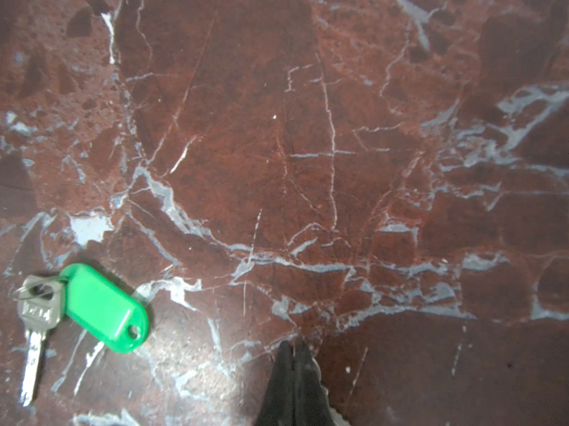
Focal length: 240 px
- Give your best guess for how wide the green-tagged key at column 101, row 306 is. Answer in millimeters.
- Looks like 22 millimeters.
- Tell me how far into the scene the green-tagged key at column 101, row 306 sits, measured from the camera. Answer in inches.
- Estimated at 4.2 inches.
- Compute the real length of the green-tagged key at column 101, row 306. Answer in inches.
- Best guess, 1.9 inches.
